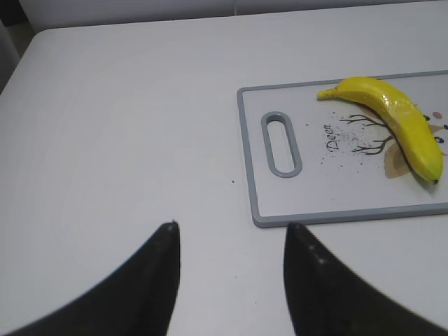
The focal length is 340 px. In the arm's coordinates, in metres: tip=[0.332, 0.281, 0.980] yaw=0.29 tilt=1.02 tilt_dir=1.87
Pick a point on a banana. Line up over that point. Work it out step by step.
Banana: at (404, 119)
Where the gripper would land: below the picture
Gap right in the picture ≈ 0.210 m
Gap up in the picture ≈ 0.247 m
Picture right, in the arm's axes = (cos(yaw), sin(yaw)) = (cos(0.29), sin(0.29)) = (0.958, 0.286)
Picture up, in the arm's axes = (-sin(yaw), cos(yaw)) = (-0.286, 0.958)
Move = gap right × picture right + gap up × picture up = 0.210 × (0.958, 0.286) + 0.247 × (-0.286, 0.958) = (0.131, 0.297) m
Target = tip + move = (0.332, 0.281) + (0.131, 0.297) = (0.463, 0.578) m
Distance to move = √(0.131² + 0.297²) = 0.325 m
Lined up already (within 0.02 m)? 0.325 ≥ 0.02, so no
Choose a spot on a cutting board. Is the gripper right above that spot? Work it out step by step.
Cutting board: at (348, 174)
Where the gripper would land: below the picture
Gap right in the picture ≈ 0.139 m
Gap up in the picture ≈ 0.185 m
Picture right, in the arm's axes = (cos(yaw), sin(yaw)) = (cos(0.29), sin(0.29)) = (0.958, 0.286)
Picture up, in the arm's axes = (-sin(yaw), cos(yaw)) = (-0.286, 0.958)
Move = gap right × picture right + gap up × picture up = 0.139 × (0.958, 0.286) + 0.185 × (-0.286, 0.958) = (0.080, 0.217) m
Target = tip + move = (0.332, 0.281) + (0.080, 0.217) = (0.412, 0.498) m
Distance to move = √(0.080² + 0.217²) = 0.231 m
Lined up (within 0.02 m)? 0.231 ≥ 0.02, so no
